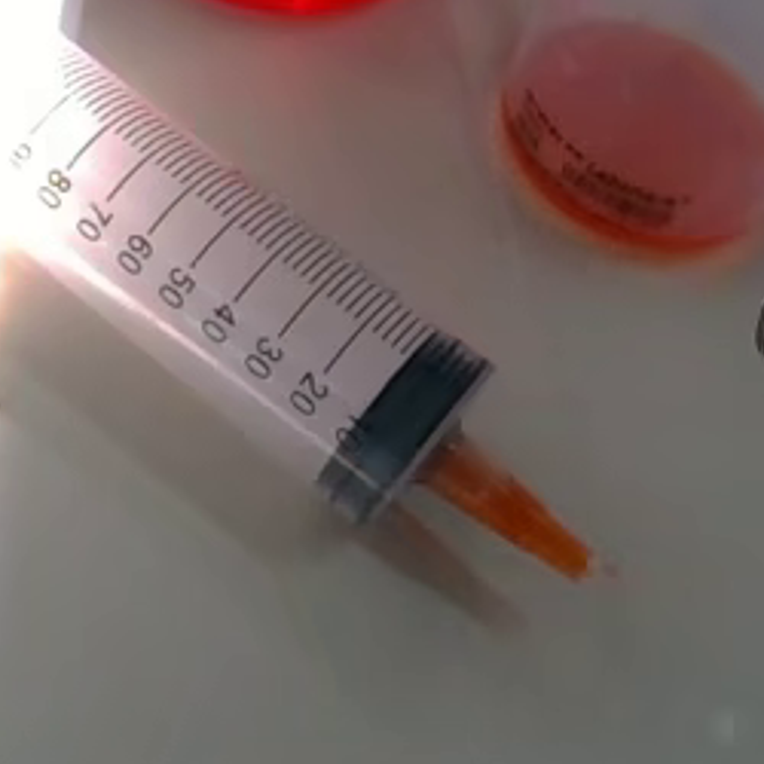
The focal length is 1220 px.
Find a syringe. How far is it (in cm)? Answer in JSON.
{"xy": [316, 359], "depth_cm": 20.7}
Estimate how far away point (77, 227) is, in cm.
22.5
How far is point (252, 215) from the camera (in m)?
0.222
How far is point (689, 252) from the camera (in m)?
0.265
